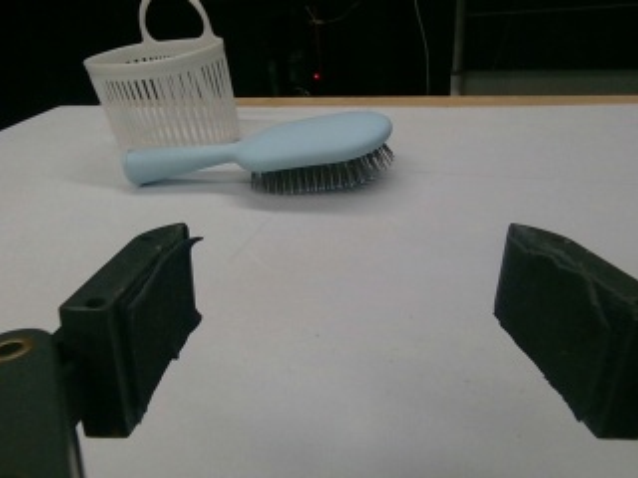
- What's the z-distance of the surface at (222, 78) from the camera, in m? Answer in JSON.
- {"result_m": 0.39}
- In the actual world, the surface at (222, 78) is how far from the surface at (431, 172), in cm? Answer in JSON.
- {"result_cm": 20}
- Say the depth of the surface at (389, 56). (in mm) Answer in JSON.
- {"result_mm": 1653}
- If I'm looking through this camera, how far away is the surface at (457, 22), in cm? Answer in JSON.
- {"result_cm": 148}
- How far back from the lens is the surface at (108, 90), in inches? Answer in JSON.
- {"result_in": 15}
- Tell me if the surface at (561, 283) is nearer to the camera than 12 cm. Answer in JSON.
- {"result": true}
